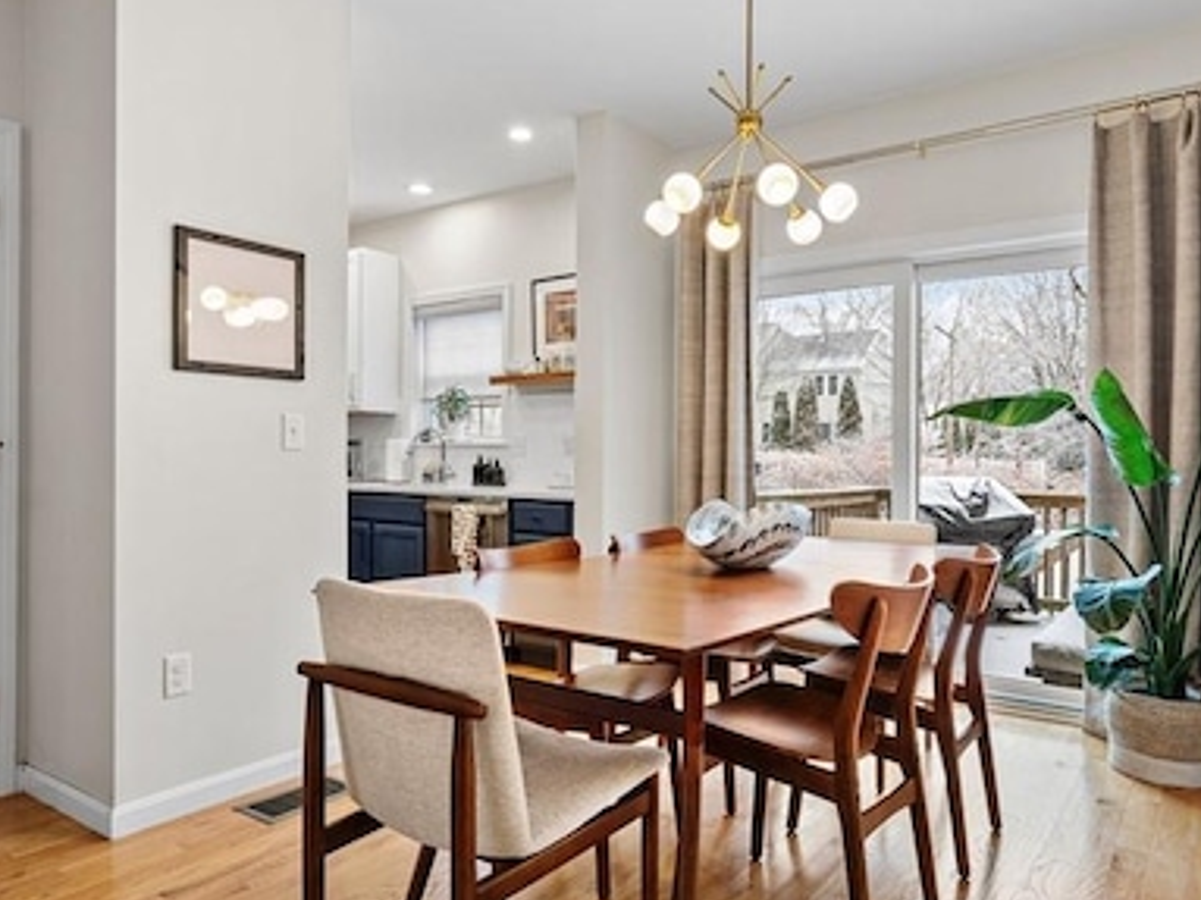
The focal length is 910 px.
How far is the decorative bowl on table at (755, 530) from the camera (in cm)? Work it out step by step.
Edge pixels: (683, 530), (807, 536)
True size ≈ 30.6 cm
Size in pixels = √((807 − 683)² + (536 − 530)²) = 124 px
Distance = focal length × true size / size in pixels = 910 × 30.6 / 124 = 224.6 cm
